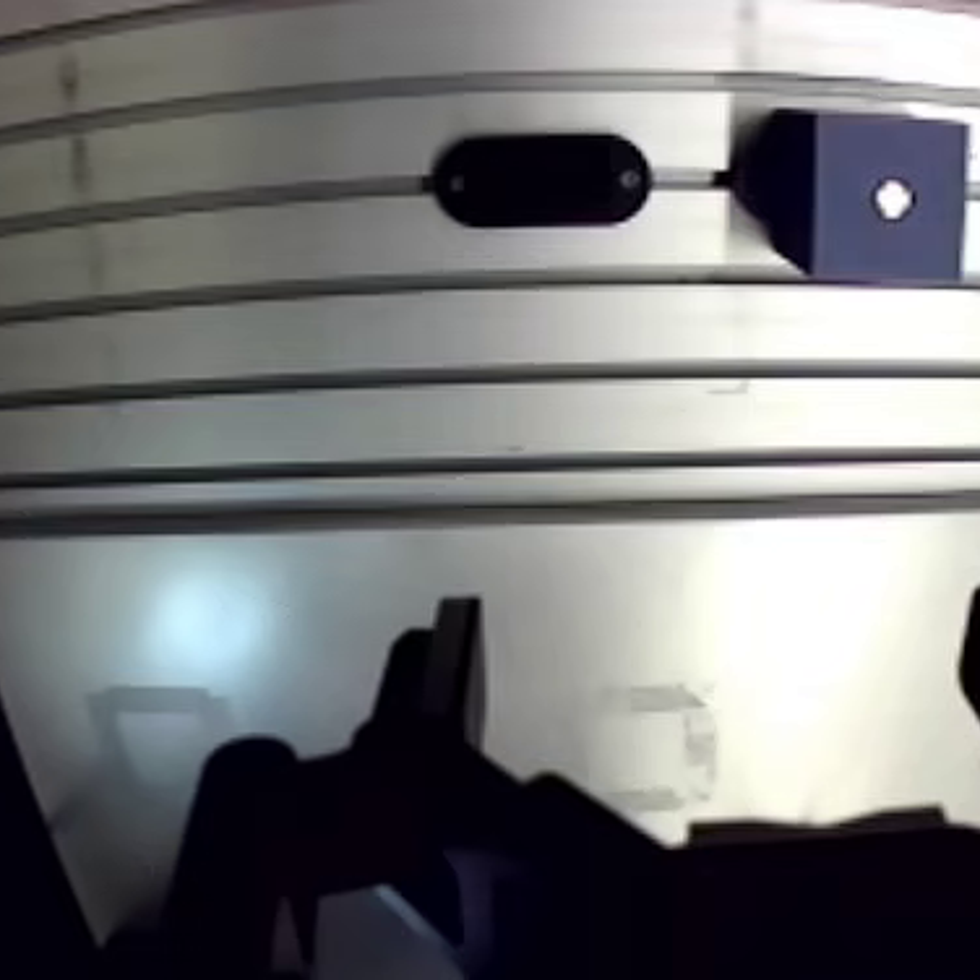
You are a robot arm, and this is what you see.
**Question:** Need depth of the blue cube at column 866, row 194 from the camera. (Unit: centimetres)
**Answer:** 41.2 cm

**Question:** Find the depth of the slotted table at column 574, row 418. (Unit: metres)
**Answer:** 0.524 m

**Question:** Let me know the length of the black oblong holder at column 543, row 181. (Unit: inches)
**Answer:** 4.4 in

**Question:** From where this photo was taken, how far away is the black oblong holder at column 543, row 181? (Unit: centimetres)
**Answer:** 45.9 cm

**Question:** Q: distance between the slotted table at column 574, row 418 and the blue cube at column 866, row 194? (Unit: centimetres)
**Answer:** 19.3 cm

